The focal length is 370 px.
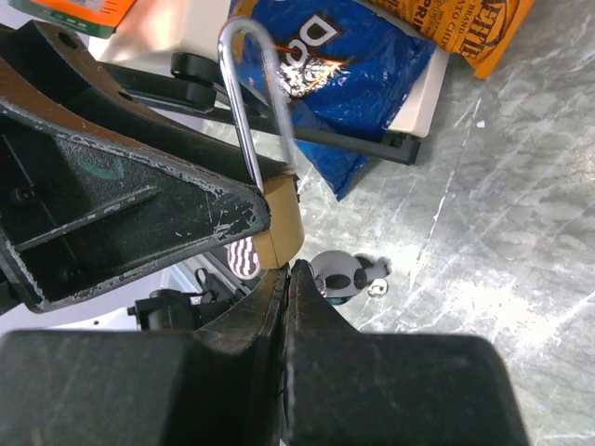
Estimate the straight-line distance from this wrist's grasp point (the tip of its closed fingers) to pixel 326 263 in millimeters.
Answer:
28

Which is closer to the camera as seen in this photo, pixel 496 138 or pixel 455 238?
pixel 496 138

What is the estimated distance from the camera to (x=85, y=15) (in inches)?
9.41

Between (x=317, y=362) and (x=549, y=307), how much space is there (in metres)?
0.29

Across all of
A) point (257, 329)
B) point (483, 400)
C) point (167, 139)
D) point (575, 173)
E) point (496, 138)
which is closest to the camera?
point (483, 400)

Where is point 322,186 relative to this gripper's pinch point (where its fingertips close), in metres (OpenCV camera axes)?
(0.026, -0.060, 0.285)

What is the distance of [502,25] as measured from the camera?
0.26 m

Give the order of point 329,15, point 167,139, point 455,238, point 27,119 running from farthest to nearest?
point 329,15
point 455,238
point 167,139
point 27,119

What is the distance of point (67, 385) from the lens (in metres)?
0.03

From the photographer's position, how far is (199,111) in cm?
20.7

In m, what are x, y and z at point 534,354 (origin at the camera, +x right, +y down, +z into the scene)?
(0.166, 0.096, 0.261)

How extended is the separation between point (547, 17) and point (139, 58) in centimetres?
28.7

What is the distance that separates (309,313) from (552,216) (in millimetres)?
244

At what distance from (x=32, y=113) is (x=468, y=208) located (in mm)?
292

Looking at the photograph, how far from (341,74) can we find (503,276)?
0.22m

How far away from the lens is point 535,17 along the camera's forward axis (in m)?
0.27

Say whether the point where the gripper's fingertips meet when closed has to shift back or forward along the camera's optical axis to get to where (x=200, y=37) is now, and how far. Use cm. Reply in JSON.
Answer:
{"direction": "forward", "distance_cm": 3.7}

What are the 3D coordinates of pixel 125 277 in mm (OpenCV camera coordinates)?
(-59, 19, 120)

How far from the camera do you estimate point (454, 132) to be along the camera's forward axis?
1.032 ft

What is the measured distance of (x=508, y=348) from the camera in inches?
10.78

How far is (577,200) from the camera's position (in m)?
0.25

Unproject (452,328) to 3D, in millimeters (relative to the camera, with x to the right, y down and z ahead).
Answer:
(125, 91, 307)

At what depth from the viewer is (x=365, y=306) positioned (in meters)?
0.38

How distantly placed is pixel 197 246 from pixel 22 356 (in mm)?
87

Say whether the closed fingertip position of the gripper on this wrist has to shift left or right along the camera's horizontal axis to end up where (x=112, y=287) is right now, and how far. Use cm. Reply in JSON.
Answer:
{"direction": "left", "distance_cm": 5.8}

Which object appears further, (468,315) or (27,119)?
(468,315)

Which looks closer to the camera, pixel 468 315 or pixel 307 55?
pixel 468 315
